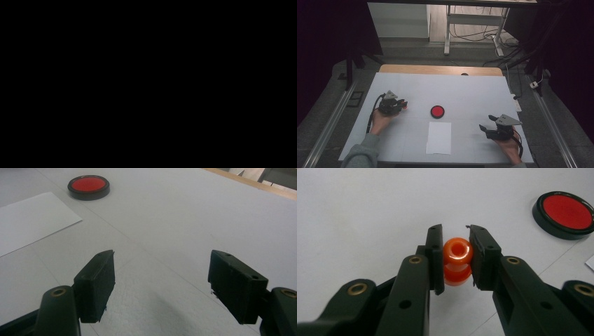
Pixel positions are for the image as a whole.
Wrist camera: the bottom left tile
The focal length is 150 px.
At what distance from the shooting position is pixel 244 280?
2.67 inches

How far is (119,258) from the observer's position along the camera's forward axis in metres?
0.172

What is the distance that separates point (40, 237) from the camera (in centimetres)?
18.7

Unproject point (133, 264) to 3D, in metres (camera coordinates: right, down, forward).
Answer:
(-0.016, 0.014, 0.167)

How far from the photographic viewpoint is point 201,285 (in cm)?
15.4

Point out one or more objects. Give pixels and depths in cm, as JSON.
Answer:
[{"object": "red disc", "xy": [88, 186], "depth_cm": 25.5}]

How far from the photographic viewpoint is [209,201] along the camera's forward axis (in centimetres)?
26.8

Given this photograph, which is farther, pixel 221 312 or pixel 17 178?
pixel 17 178

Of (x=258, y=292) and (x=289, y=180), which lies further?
(x=289, y=180)

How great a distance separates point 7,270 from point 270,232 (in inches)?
12.98

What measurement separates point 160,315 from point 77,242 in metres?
0.128

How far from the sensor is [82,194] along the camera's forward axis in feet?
0.786

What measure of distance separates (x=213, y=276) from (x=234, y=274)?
0.070ft

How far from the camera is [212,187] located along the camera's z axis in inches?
11.99

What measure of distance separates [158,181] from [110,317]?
27.3 centimetres

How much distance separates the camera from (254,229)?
0.222 metres

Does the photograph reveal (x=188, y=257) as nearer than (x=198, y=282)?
No

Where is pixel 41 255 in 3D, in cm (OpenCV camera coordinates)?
(-11.9, 0.4, 16.8)
